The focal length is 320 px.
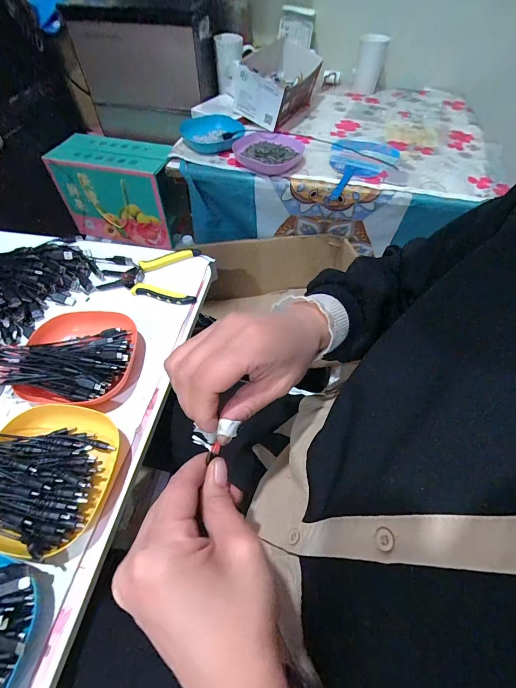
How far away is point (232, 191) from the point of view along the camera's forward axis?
69.7 centimetres

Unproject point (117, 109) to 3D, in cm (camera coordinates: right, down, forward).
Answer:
(-38.1, -63.5, 87.0)

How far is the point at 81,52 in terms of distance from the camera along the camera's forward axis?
30.20 inches

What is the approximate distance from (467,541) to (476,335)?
137 mm

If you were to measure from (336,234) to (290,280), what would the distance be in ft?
0.541

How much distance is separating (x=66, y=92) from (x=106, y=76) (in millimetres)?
130

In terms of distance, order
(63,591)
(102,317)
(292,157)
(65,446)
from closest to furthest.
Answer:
(63,591) → (65,446) → (102,317) → (292,157)

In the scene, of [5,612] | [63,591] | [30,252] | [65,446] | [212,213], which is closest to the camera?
[5,612]

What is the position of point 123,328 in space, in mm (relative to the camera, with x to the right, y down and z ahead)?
(-187, -22, 447)

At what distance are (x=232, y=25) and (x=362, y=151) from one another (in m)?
0.537

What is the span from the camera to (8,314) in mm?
459

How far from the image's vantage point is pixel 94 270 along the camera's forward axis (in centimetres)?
51.8

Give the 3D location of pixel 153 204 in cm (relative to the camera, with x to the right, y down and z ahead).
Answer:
(-28.4, -37.7, 86.8)

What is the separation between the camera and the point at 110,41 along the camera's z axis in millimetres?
743

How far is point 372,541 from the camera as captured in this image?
0.636 feet

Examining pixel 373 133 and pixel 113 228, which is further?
pixel 113 228

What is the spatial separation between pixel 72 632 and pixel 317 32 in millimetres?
1472

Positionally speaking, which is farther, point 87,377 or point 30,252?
point 30,252

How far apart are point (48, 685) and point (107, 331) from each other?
349 millimetres

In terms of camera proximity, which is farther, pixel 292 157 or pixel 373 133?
pixel 373 133

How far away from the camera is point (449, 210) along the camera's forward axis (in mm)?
633

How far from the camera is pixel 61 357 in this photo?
1.270 ft

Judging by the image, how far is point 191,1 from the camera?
0.724 m
